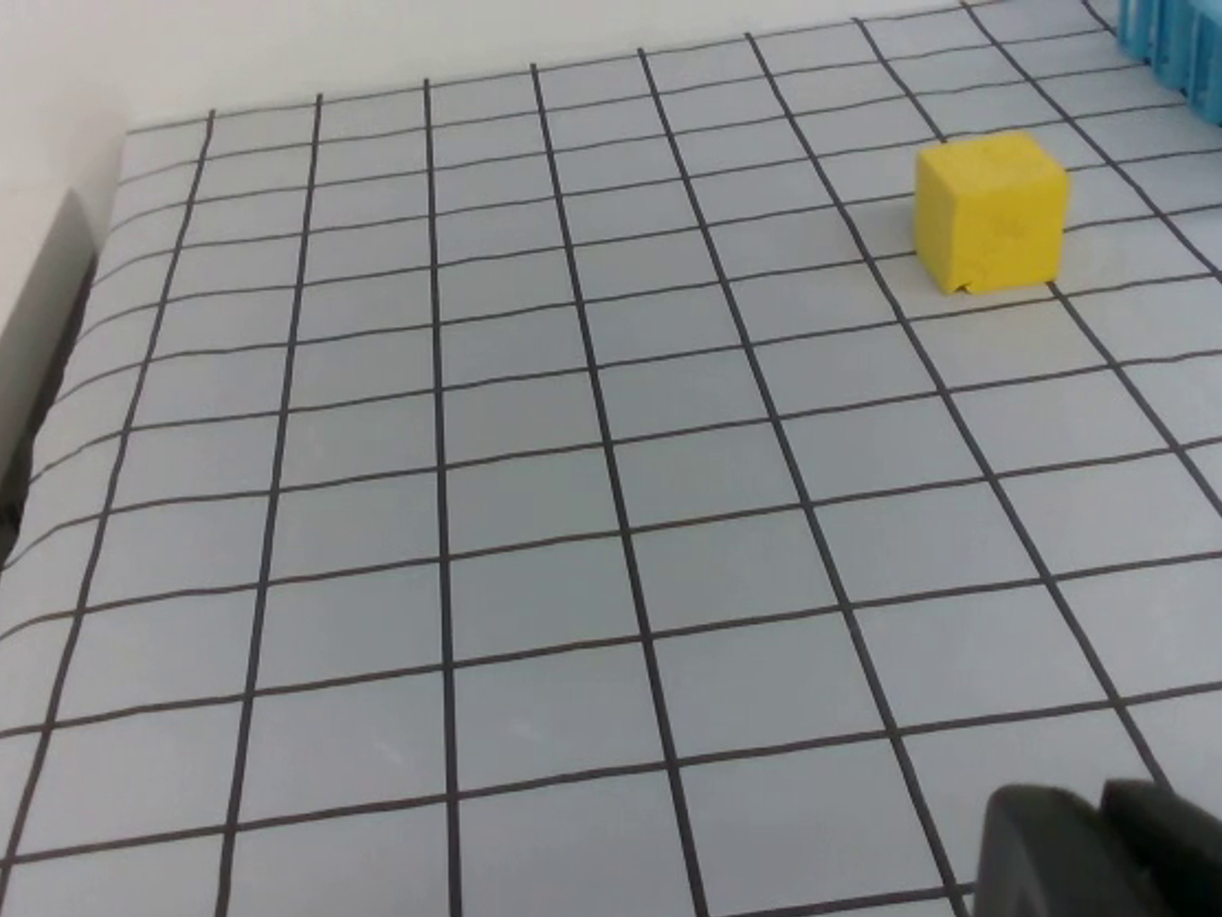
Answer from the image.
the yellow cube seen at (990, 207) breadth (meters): 0.05
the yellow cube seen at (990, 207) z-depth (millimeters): 401
